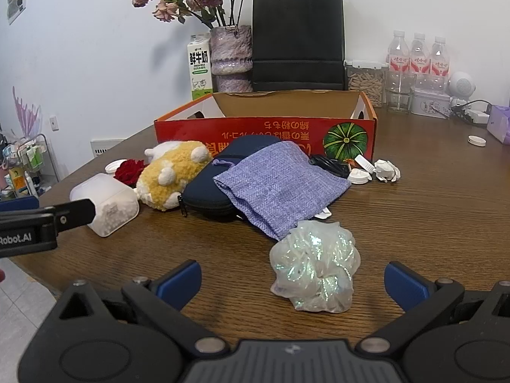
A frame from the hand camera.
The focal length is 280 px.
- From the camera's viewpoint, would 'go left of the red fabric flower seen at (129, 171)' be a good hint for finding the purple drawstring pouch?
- no
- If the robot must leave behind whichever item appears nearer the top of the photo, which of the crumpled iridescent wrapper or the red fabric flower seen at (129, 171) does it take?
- the crumpled iridescent wrapper
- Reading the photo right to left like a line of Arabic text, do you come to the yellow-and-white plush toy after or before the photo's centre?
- after
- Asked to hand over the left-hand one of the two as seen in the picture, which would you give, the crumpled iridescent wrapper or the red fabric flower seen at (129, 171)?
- the red fabric flower
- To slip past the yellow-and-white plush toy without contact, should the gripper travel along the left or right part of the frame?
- right
